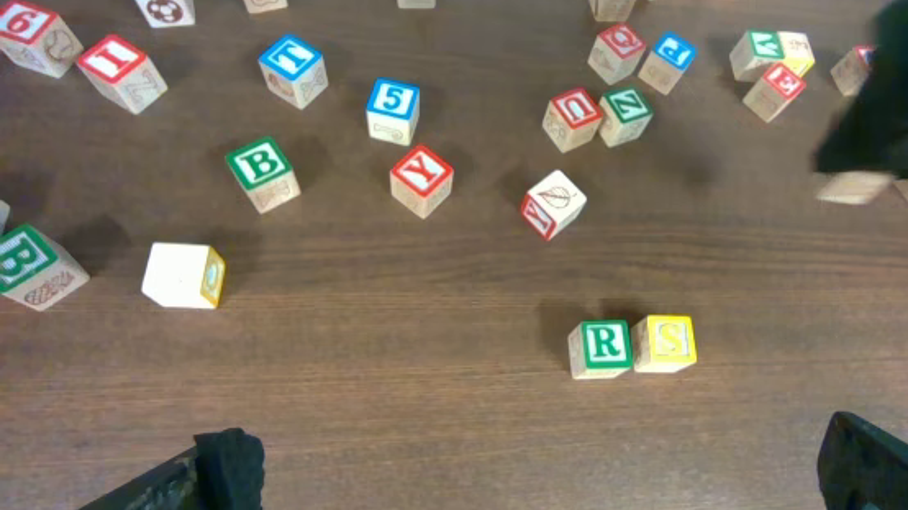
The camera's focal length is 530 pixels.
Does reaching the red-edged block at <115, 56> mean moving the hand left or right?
left
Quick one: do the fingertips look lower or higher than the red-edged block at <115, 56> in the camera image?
lower
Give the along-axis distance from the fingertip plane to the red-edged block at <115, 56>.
approx. 290 mm
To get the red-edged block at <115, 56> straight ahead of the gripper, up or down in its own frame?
up
